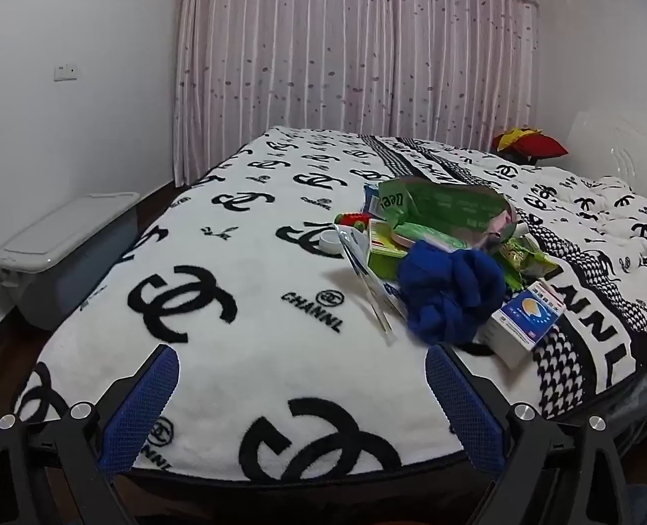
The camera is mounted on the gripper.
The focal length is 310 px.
**Question:** How far away does the spot at pixel (201, 109) sit from the point where this was shot, in m? A rough figure will do.
**Answer:** 2.1 meters

**Question:** Depth reading at the spot at pixel (95, 205), in m? A rough figure will do.
**Answer:** 1.0 meters

**Question:** Estimate, in the real 3D scene, the distance from the spot at pixel (486, 88) to the spot at pixel (201, 109). Give it in m. A rough figure will do.
**Answer:** 2.3 meters

**Question:** How far off is the spot at pixel (298, 198) from whoever took this picture, in m? A rough figure will do.
**Answer:** 0.5 meters

**Question:** Which one is closer to the lens, the spot at pixel (486, 88) or the spot at pixel (209, 18), in this image?
**Answer:** the spot at pixel (209, 18)

**Question:** Range to the spot at pixel (235, 105), in m? A rough figure will do.
**Answer:** 2.1 meters

**Question:** camera to the spot at pixel (94, 253) distance pls
Give it in m. A rough figure will do.
**Answer:** 0.9 meters

